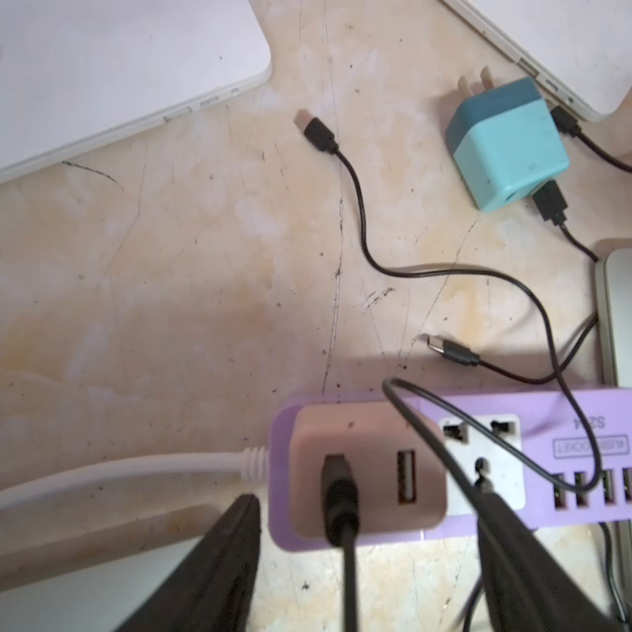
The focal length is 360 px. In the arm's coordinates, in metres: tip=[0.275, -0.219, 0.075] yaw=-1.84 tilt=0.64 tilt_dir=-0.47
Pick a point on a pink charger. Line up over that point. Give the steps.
Pink charger: at (367, 476)
Where the gripper would land: (364, 513)
Gap right in the image ≈ -0.001 m
Gap up in the image ≈ 0.011 m
Image right, in the arm's axes = (cos(yaw), sin(yaw)) = (cos(-1.84), sin(-1.84)) = (-0.266, -0.964)
Image up, in the arm's axes = (-sin(yaw), cos(yaw)) = (0.964, -0.266)
Move = gap right × image right + gap up × image up = -0.001 × (-0.266, -0.964) + 0.011 × (0.964, -0.266) = (0.011, -0.002) m
Goal = tip + move = (0.275, -0.219) + (0.011, -0.002) = (0.286, -0.221) m
Distance to move = √(0.011² + (-0.002)²) = 0.011 m
Lined up before the move (within 0.02 m)? 0.011 < 0.02, so yes
